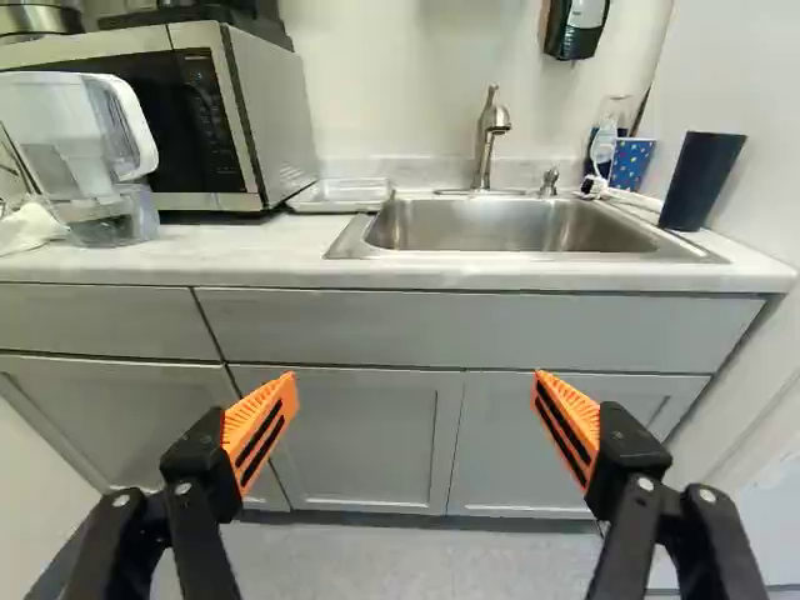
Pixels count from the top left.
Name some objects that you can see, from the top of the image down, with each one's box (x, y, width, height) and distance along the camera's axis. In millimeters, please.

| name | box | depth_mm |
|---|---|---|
| black soap dispenser | [544, 0, 67, 61] | 680 |
| stainless steel microwave | [0, 21, 319, 191] | 512 |
| metal faucet | [471, 84, 40, 106] | 604 |
| dark blue cup | [659, 131, 89, 100] | 501 |
| blue polka dot cup | [609, 138, 47, 54] | 737 |
| white plastic tray | [288, 179, 106, 35] | 823 |
| stainless steel sink | [326, 195, 393, 67] | 860 |

